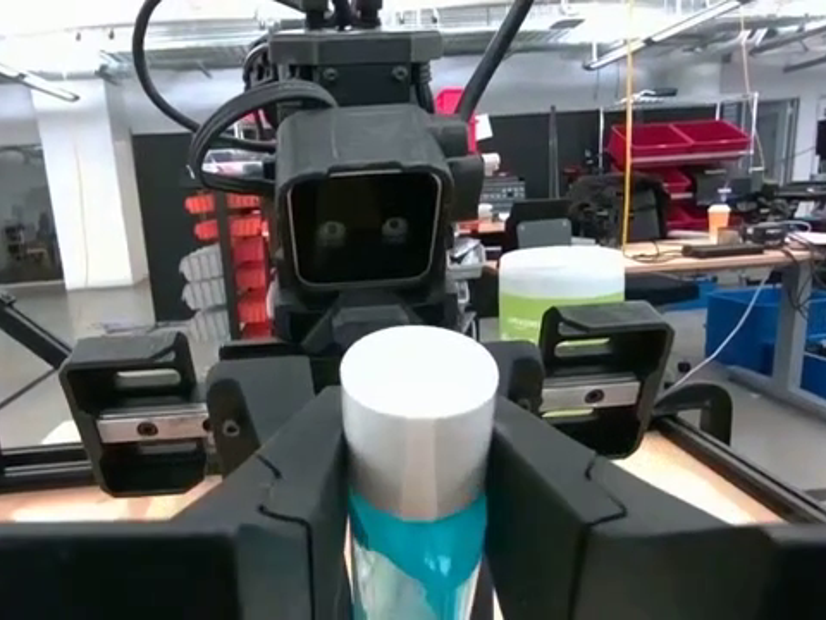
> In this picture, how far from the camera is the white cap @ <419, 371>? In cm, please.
8.3 cm
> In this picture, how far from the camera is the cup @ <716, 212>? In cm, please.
254.0 cm
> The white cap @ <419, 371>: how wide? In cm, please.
2.1 cm
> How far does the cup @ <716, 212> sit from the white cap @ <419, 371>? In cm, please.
301.4 cm
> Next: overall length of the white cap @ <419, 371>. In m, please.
0.030 m
